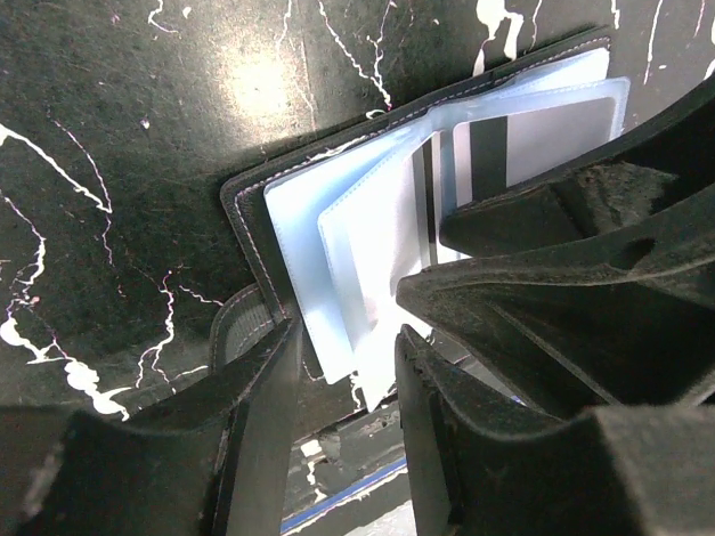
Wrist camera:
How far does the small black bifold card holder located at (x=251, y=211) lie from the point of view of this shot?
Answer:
Maybe 5.6 inches.
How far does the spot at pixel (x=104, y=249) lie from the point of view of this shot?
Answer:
Maybe 5.0 inches.
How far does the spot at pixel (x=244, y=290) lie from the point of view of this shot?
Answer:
Maybe 6.2 inches.
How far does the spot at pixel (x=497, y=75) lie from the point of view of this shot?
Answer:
Maybe 6.2 inches.
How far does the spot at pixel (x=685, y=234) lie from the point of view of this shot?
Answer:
Maybe 3.2 inches.
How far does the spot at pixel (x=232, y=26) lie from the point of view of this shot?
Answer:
Maybe 4.5 inches.
